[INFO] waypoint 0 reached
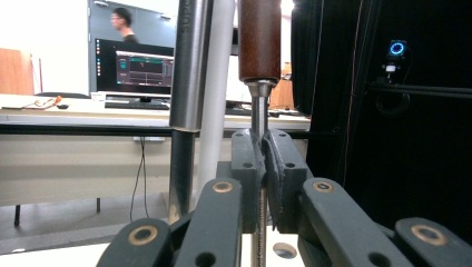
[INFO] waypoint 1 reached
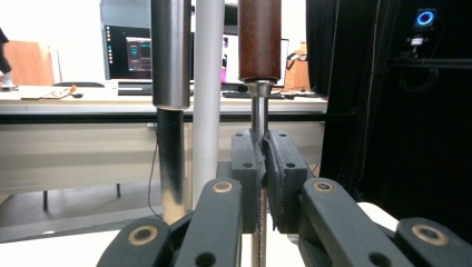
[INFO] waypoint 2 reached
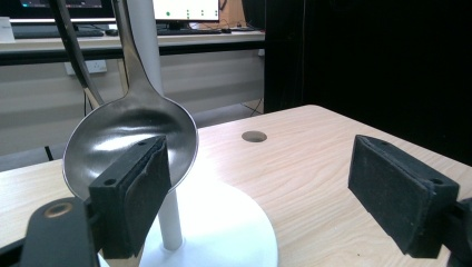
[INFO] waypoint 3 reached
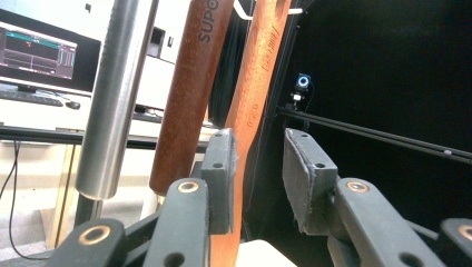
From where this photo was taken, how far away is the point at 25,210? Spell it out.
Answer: Four feet.
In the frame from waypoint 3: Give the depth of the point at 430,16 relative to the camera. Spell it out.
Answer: Three feet.
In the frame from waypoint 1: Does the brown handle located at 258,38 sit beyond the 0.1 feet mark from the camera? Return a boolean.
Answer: True
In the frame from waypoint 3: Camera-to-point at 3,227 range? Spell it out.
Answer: Four feet.
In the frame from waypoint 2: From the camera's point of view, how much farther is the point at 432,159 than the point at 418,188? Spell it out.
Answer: One foot.
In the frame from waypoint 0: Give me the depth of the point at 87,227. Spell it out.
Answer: Five feet.
